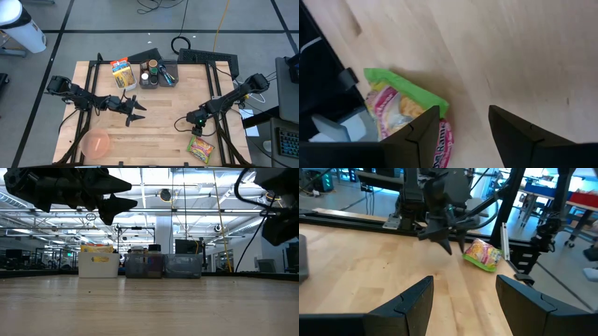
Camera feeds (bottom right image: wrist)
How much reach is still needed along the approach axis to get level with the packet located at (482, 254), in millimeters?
338 mm
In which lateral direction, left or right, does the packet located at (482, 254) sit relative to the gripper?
right
